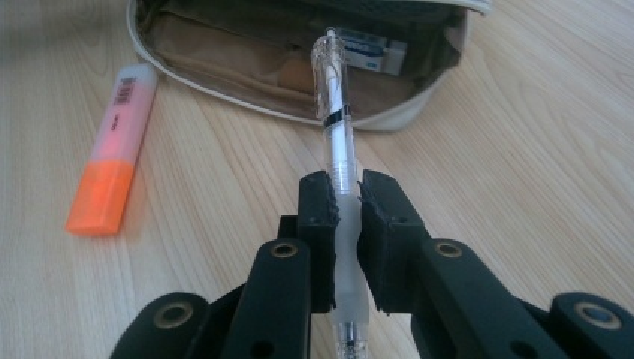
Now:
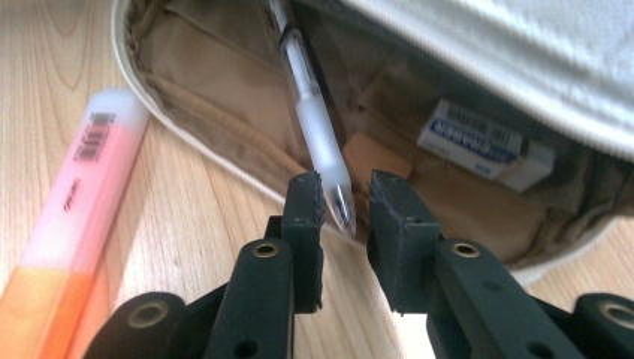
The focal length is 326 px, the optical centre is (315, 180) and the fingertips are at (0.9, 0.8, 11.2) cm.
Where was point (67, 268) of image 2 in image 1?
[118, 157]
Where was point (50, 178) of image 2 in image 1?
[95, 126]
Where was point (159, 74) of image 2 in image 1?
[161, 49]
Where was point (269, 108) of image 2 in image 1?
[237, 56]
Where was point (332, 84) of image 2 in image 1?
[275, 37]
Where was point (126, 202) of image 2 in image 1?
[148, 130]
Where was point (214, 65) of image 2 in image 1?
[197, 38]
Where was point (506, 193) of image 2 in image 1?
[389, 77]
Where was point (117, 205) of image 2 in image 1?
[143, 131]
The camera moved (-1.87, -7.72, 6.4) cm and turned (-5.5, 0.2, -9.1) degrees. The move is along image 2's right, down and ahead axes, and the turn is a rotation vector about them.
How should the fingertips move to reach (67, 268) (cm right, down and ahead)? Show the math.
In image 1: (118, 157)
Lens distortion: small
Corrected for the turn = (118, 157) rotated by (5.5, -0.2, 9.1) degrees = (122, 94)
Shift in y = 94 - 268 = -174 px
Pixels from centre = 94 - 180 = -86 px
Depth = (focal length · move down - pixels from centre · move ahead) / shift = (326 · (-7.72) - (-86) · 6.4) / (-174) = (-2516.72 - (-550.4)) / (-174) = -1966.32 / (-174) = 11.3 cm
Right of the camera = (x - centre x) · depth / focal length = (67 - 315) · 11.3 / 326 = -8.6 cm
Down from the camera = (y - centre y) · depth / focal length = (268 - 180) · 11.3 / 326 = 3.1 cm
Offset = (right, down, depth) - fingertips = (-8.6, 3.1, 11.3) - (0.9, 0.8, 11.2) = (-9.5, 2.3, 0.1) cm
Would closing now pinch that exact spot? no
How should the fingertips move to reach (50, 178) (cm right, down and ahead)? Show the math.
In image 1: (95, 126)
Lens distortion: small
Corrected for the turn = (95, 126) rotated by (5.5, -0.2, 9.1) degrees = (102, 58)
Shift in y = 58 - 178 = -120 px
Pixels from centre = 58 - 180 = -122 px
Depth = (focal length · move down - pixels from centre · move ahead) / shift = (326 · (-7.72) - (-122) · 6.4) / (-120) = (-2516.72 - (-780.8)) / (-120) = -1735.92 / (-120) = 14.5 cm
Right of the camera ≈ -12.0 cm
Down from the camera ≈ -0.1 cm
Offset = (right, down, depth) - fingertips = (-12.0, -0.1, 14.5) - (0.9, 0.8, 11.2) = (-12.9, -0.9, 3.3) cm
Would closing now pinch that exact spot? no
